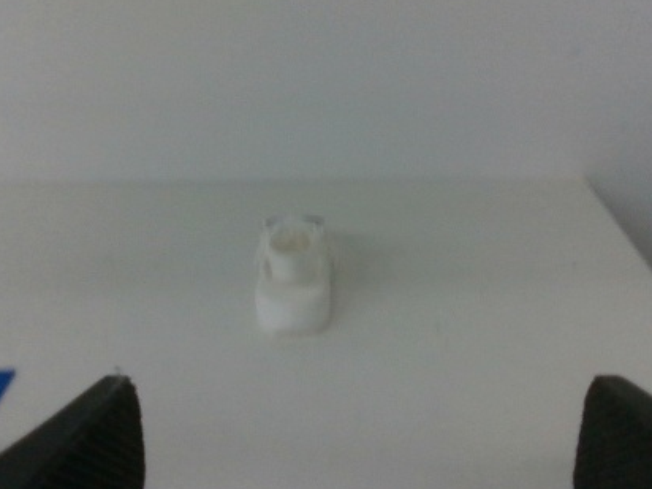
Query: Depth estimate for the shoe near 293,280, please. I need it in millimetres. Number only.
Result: 437
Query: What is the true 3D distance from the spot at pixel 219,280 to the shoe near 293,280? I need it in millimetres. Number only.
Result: 79
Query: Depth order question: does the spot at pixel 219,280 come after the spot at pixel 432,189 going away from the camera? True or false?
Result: False.
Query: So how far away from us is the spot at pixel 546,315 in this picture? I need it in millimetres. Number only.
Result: 455
